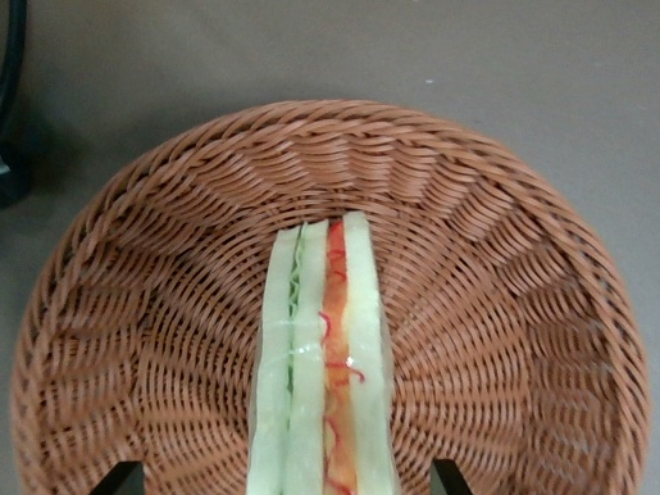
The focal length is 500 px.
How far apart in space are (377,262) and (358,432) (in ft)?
0.334

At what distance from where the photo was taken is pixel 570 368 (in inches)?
9.68

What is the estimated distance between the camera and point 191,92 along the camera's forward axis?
27.7cm

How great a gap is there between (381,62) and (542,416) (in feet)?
0.690

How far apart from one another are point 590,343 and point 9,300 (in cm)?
31.0

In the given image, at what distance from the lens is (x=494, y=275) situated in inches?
10.07

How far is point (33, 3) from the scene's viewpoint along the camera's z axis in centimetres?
27.8

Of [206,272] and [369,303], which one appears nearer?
[369,303]

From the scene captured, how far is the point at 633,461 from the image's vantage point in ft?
0.729

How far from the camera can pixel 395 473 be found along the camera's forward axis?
180 millimetres

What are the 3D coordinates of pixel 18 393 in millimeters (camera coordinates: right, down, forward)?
(-137, 64, 224)

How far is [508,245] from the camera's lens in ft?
0.801

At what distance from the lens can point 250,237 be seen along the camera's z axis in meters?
0.262

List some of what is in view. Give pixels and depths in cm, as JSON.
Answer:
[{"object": "sandwich", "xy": [324, 390], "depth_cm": 18.9}, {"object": "basket", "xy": [526, 340], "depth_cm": 25.8}]

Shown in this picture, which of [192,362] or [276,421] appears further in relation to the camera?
[192,362]

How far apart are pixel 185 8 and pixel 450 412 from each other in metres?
0.261

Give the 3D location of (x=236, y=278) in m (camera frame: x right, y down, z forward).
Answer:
(-0.049, 0.017, 0.264)

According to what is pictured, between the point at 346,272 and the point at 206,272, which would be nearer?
the point at 346,272
